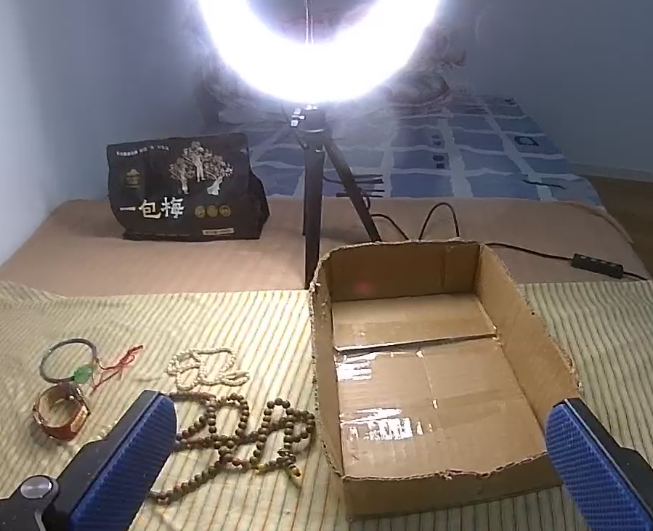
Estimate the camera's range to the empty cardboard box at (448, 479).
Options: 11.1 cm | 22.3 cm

22.3 cm

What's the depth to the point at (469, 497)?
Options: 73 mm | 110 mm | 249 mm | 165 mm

249 mm

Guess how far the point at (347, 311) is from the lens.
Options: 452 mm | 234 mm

452 mm

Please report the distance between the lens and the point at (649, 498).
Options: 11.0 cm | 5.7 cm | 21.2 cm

5.7 cm

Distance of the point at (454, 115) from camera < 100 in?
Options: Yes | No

Yes

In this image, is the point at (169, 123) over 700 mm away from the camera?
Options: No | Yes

Yes

